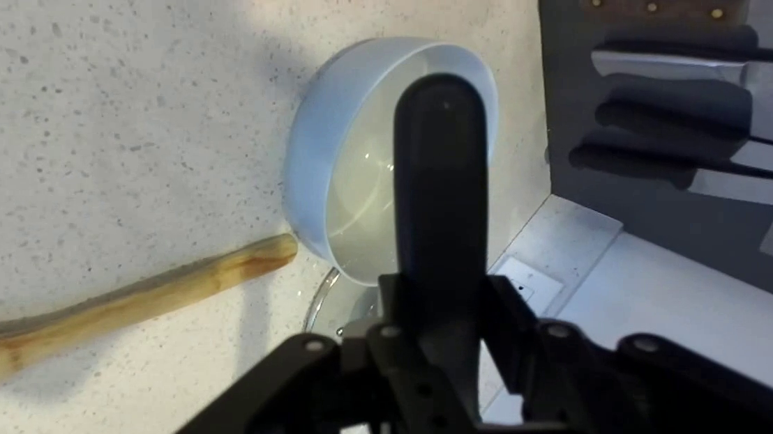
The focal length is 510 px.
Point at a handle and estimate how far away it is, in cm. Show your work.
Position in the image: (624, 162)
Edge pixels: (571, 151), (694, 176)
Size in pixels = sqrt((694 - 571)^2 + (176 - 151)^2) = 126 px
True size ≈ 12.6 cm
Depth = focal length * true size / size in pixels = 510 * 12.6 / 126 = 51.0 cm
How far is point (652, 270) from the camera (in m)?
0.620
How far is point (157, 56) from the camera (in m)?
0.264
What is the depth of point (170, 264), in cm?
32.7
